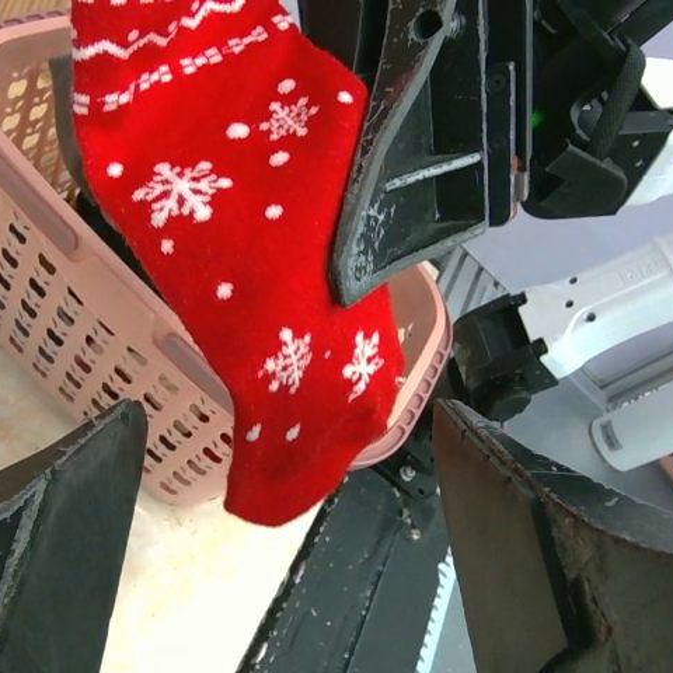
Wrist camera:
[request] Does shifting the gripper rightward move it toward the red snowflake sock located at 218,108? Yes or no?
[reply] no
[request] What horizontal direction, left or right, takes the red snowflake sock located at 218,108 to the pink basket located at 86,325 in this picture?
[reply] left
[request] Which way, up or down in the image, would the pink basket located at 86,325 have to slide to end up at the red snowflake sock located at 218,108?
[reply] up
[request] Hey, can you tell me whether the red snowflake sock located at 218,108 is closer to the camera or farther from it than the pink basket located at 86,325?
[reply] closer
